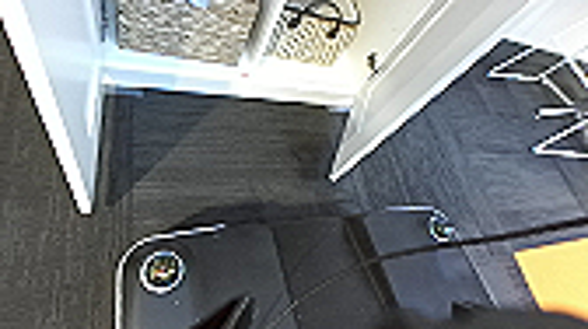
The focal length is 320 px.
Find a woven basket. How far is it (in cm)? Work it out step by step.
Position in the image: (169, 26)
Edges: (120, 33), (246, 33)
Size in pixels = 246 − 120 = 126 px
Physical size ≈ 30.1 cm
Distance from the camera = focal length × physical size / size in pixels = 320 × 30.1 / 126 = 76.4 cm
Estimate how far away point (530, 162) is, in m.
1.51
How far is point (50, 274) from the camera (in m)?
0.60
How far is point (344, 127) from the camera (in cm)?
111.2
